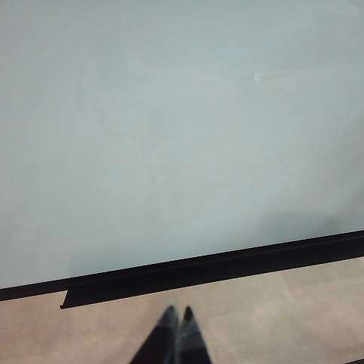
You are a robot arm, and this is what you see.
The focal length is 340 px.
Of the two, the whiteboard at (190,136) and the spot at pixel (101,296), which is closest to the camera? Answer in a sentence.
From the camera's viewpoint, the closer of the whiteboard at (190,136) and the spot at pixel (101,296) is the whiteboard at (190,136).
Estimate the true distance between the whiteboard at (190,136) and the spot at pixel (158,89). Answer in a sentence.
A string stretched from the whiteboard at (190,136) to the spot at pixel (158,89) would measure 0.049 m.
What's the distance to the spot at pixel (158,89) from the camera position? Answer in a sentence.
The spot at pixel (158,89) lies at roughly 0.278 m from the camera.
